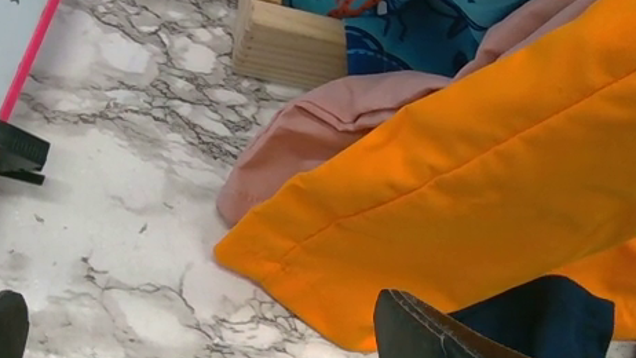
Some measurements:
Q: Project the fingertip-to-small black clip vector onto the approach axis: how long is it, in centimeters? Round it.
A: 13 cm
Q: Left or right: which way must the jaws travel to line up with the small black clip?
A: left
